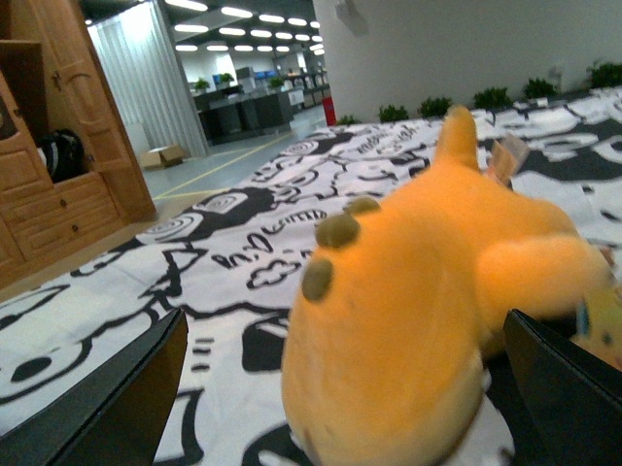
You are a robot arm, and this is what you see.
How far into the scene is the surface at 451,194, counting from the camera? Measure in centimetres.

Approximately 23.3 cm.

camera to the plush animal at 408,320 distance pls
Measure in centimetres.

It's 17.0 cm away.

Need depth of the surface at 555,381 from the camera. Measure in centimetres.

8.3 cm.

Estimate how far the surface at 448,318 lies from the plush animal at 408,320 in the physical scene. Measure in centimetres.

Around 2.3 cm, point to point.

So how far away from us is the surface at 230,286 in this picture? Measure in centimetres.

Roughly 43.4 cm.

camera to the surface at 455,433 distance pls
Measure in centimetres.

Roughly 17.8 cm.

